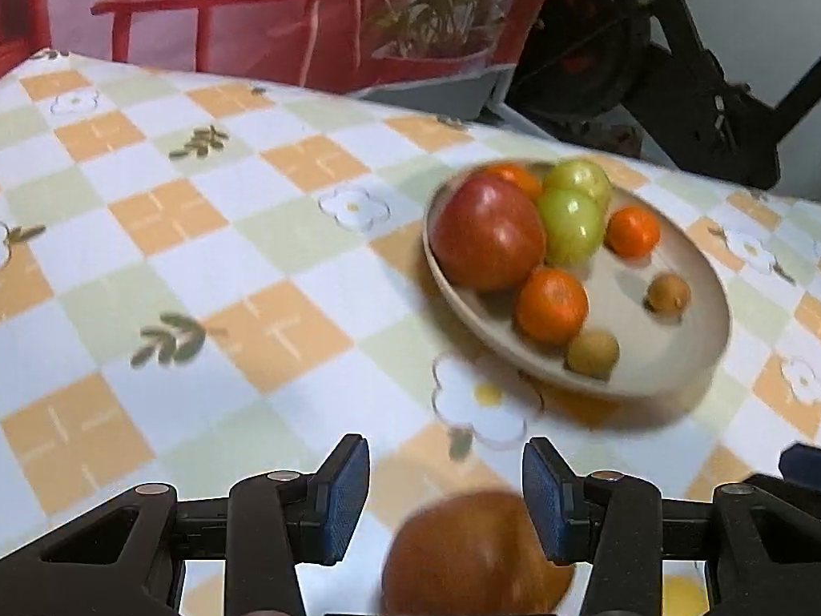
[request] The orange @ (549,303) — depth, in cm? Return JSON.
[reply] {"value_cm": 29.8}
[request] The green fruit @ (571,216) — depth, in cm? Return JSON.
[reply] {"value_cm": 33.6}
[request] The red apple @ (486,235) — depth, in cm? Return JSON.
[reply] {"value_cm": 29.2}
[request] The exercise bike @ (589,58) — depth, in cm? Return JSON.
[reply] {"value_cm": 128.6}
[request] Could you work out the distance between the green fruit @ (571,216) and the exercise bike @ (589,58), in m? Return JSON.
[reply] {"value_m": 1.121}
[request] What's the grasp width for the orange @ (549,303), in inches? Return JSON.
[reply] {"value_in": 1.4}
